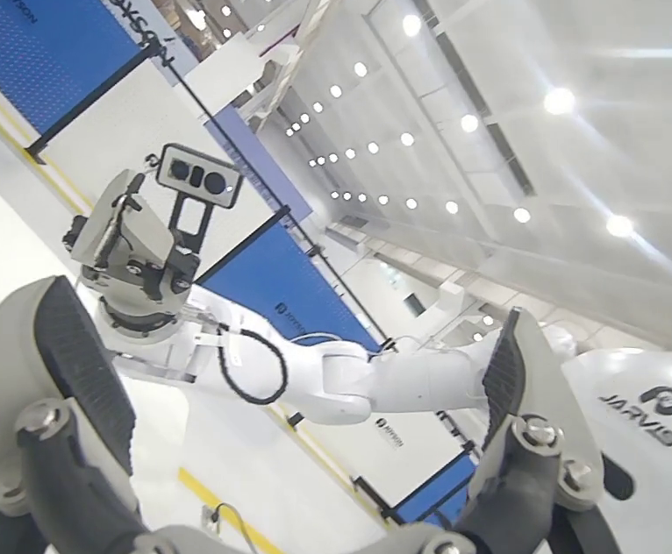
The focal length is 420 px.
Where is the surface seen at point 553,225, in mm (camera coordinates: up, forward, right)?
(619, 5210, 2626)

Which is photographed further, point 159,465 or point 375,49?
point 375,49

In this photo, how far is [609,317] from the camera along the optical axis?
545.6 centimetres

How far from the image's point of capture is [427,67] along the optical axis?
4.93m

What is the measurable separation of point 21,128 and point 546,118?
4.62 m

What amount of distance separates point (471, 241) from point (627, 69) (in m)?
3.49

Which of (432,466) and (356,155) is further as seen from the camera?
(356,155)

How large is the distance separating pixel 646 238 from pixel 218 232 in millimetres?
4244

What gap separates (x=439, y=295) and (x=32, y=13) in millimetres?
5578

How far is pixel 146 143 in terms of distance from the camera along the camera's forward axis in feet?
9.71

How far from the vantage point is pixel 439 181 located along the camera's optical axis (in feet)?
20.33

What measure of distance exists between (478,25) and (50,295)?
4969 millimetres

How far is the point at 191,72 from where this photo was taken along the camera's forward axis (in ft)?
15.27

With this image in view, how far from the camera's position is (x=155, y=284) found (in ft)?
0.88

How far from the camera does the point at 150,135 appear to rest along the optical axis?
2.96 metres

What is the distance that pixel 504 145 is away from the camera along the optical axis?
5.06 metres

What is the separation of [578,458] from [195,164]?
0.32 m

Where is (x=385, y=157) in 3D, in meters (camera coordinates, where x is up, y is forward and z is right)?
(1.884, 6.733, 0.778)

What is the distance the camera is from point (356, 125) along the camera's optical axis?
669.7cm

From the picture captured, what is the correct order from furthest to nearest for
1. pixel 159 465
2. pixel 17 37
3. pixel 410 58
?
pixel 410 58, pixel 17 37, pixel 159 465

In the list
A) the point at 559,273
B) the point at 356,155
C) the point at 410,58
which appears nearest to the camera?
the point at 410,58

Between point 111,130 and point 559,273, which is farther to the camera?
point 559,273

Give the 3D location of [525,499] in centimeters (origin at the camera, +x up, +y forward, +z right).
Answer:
(-3.9, 7.3, 3.3)
